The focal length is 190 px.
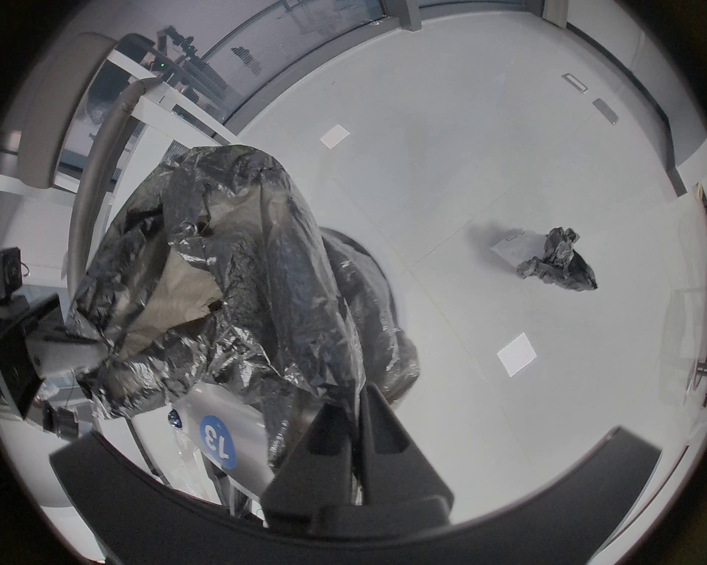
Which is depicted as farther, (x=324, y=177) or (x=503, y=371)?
(x=324, y=177)

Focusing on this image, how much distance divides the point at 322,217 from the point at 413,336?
1.169 ft

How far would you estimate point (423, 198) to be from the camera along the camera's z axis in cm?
39.2

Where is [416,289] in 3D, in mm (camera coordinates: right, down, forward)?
(132, 14, 386)

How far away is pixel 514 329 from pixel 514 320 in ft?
0.07

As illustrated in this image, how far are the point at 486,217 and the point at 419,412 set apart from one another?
454 millimetres

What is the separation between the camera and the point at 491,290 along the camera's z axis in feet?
1.11

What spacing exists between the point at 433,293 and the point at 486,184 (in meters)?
0.28

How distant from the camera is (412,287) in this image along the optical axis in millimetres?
389

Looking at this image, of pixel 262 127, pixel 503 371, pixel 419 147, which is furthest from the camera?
pixel 262 127

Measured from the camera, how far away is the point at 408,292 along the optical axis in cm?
39.1

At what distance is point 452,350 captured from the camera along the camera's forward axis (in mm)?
356

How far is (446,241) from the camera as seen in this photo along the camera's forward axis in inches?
14.64

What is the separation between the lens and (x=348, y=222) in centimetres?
44.4

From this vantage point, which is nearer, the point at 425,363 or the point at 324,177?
the point at 425,363

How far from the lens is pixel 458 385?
0.34 meters

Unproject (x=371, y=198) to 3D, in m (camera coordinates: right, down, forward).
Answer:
(0.044, -0.200, 0.430)

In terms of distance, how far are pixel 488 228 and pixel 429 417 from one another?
1.424 feet

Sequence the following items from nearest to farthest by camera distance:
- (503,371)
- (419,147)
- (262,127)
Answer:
(503,371), (419,147), (262,127)

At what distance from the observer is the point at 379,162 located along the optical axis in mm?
431

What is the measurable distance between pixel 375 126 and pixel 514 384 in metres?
0.73

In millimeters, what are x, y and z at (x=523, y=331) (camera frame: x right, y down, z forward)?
(355, 102, 310)

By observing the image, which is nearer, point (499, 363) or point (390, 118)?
point (499, 363)
